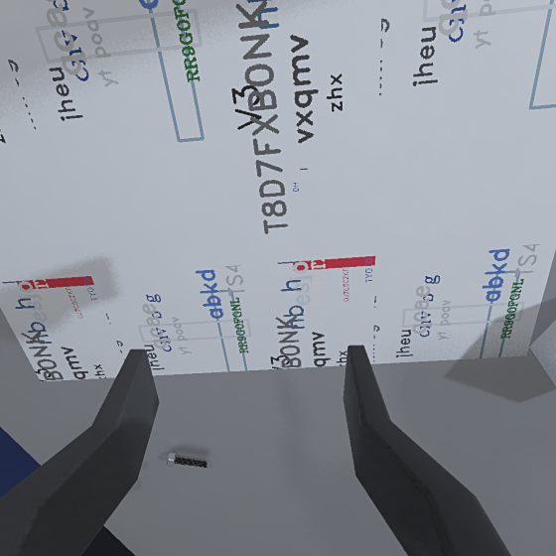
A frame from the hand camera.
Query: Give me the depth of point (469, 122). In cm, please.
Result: 19 cm
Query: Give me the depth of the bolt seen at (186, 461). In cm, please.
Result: 31 cm
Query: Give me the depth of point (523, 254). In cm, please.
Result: 22 cm
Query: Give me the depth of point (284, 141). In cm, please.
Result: 20 cm
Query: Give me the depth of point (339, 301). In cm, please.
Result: 24 cm
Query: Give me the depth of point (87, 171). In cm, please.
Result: 20 cm
